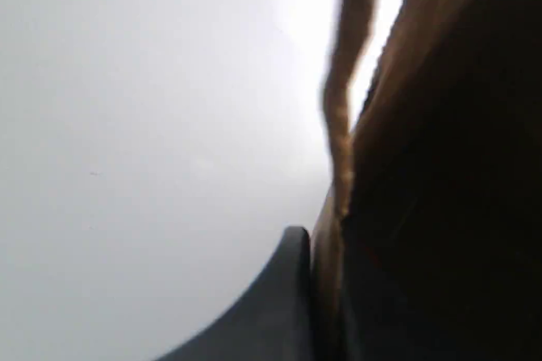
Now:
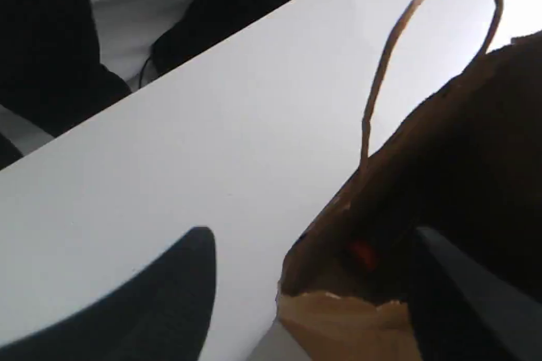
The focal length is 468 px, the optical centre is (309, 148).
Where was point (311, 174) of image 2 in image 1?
[216, 137]
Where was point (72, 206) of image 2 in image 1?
out of view
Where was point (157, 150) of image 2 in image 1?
out of view
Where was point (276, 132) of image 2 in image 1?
[159, 74]
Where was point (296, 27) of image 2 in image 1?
out of view
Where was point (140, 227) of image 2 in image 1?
out of view
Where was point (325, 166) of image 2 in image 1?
[236, 125]
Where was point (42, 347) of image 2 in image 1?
on the gripper
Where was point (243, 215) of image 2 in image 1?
[113, 203]
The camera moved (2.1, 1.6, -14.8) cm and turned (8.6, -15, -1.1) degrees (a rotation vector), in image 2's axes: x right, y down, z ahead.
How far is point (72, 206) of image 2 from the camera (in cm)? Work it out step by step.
Same point in image 1: out of view, so can't triangulate
Depth by eye ~ 48.8 cm
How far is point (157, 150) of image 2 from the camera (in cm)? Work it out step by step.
Same point in image 1: out of view, so can't triangulate
Depth by eye ~ 51.5 cm
